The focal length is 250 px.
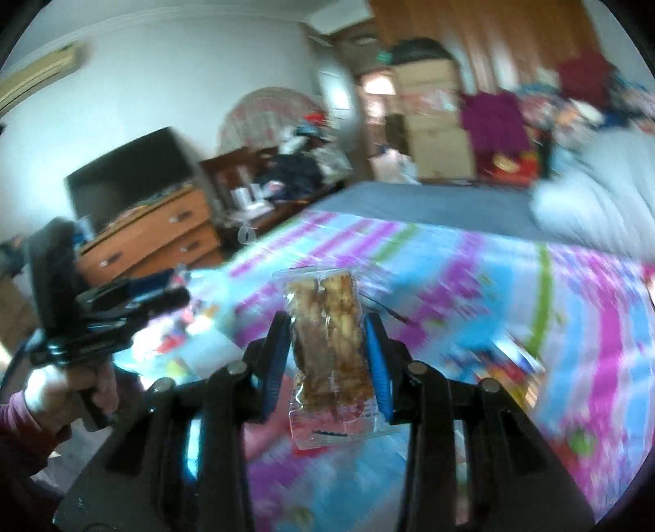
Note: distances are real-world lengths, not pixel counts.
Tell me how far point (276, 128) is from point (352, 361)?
2342 millimetres

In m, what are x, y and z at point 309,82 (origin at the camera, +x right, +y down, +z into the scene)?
(-0.145, -1.950, 2.253)

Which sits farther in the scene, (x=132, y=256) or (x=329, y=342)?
(x=132, y=256)

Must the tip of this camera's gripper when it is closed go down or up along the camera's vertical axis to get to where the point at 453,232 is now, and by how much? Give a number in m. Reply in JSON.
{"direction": "up", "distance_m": 0.124}

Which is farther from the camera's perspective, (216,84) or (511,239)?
(216,84)

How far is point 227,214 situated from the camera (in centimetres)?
162.5

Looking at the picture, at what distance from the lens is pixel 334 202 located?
4.013 ft

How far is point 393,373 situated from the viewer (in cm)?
7.9

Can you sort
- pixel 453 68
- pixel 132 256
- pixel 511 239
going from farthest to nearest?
pixel 453 68
pixel 132 256
pixel 511 239

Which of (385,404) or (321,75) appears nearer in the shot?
(385,404)

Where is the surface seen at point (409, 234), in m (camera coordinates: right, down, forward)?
(0.281, -0.083, 0.784)

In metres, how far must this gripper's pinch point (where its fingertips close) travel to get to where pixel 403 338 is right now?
0.368

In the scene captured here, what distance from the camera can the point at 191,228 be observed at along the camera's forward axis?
1.199 m

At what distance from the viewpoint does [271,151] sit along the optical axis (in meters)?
2.050

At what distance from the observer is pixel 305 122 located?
2.049 meters

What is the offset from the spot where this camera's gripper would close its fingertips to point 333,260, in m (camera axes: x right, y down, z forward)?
(0.031, -0.035, 0.622)

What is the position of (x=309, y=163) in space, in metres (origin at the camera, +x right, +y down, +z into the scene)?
(-0.109, -0.796, 1.968)

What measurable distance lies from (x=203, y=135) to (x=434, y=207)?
167.9cm

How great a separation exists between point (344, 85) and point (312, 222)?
7.224 ft

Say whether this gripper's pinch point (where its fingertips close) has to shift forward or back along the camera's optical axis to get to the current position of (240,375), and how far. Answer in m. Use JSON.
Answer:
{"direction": "back", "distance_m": 0.055}

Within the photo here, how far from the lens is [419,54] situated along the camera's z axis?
111.5 cm

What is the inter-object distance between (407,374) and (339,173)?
220.0cm

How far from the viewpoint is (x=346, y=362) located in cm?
11.1

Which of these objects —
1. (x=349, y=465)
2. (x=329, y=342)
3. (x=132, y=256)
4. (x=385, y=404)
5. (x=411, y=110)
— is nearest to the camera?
(x=385, y=404)

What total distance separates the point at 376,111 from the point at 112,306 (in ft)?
15.215

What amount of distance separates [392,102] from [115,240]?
438.2 cm

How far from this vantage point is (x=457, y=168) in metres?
1.354
